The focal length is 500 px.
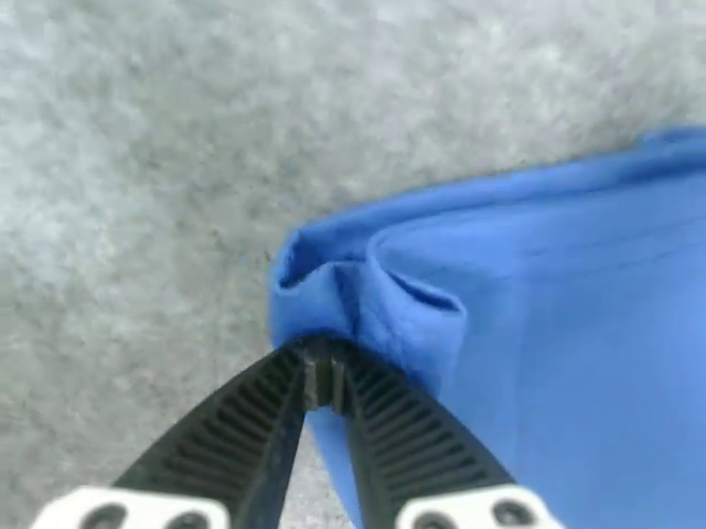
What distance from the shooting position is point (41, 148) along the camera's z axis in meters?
0.127

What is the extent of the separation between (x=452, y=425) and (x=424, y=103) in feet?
0.252

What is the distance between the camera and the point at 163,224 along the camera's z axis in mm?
136

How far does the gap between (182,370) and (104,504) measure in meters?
0.086

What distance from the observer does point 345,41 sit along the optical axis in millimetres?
119

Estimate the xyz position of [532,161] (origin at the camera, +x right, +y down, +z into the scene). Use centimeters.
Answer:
(4.4, -2.7, 13.0)

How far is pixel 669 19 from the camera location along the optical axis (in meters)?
0.118

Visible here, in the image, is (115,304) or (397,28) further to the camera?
(115,304)

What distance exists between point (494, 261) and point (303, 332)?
5.5cm

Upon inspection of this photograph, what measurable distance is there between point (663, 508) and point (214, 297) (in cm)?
17.1

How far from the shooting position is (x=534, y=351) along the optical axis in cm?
14.8

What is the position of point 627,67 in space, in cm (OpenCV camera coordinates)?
(6.4, -4.8, 12.2)

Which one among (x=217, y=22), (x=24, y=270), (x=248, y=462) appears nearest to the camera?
(x=248, y=462)

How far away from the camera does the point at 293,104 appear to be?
4.88 inches

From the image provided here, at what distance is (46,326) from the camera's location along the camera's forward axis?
5.83 inches

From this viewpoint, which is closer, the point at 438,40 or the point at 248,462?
the point at 248,462

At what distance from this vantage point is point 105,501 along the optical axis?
0.233 ft

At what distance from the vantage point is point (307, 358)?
0.393 feet

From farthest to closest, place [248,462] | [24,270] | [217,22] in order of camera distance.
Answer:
[24,270], [217,22], [248,462]

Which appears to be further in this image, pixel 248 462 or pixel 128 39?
pixel 128 39

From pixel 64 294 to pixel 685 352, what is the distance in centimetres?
18.2

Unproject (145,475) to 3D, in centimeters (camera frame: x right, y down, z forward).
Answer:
(-3.5, 3.4, 8.0)
